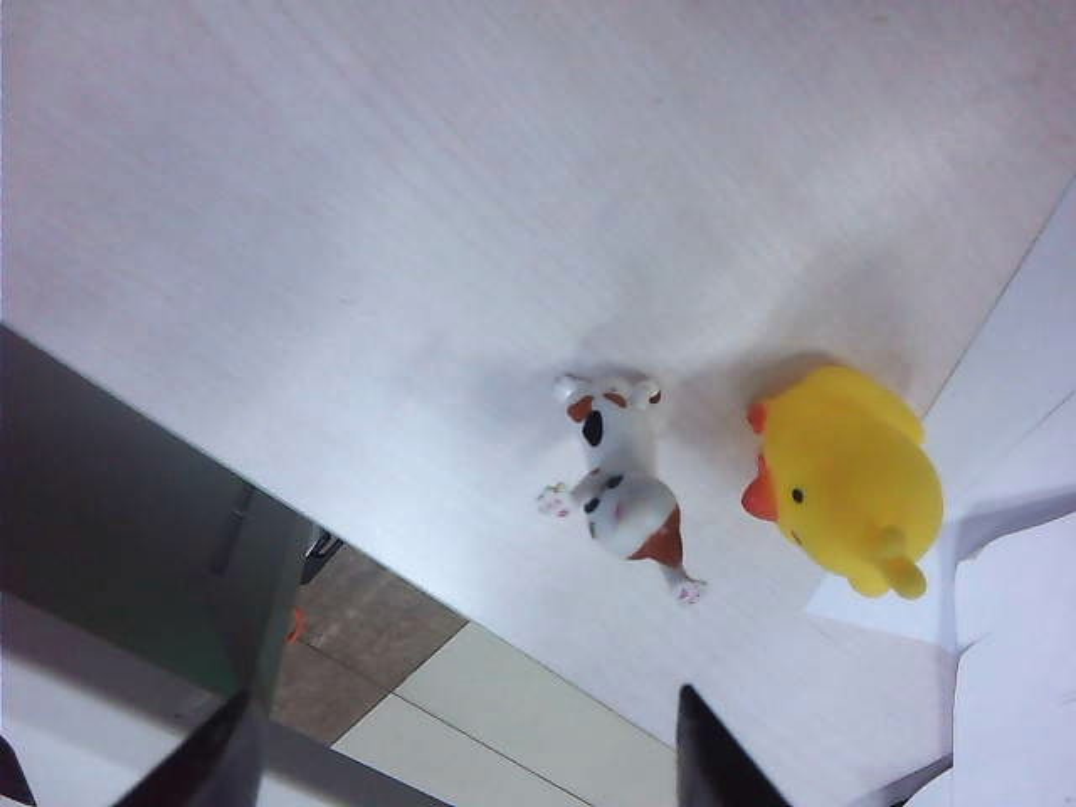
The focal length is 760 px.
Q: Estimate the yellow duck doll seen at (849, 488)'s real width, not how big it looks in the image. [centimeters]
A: 5.4cm
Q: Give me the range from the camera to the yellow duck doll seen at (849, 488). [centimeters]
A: 16.3cm
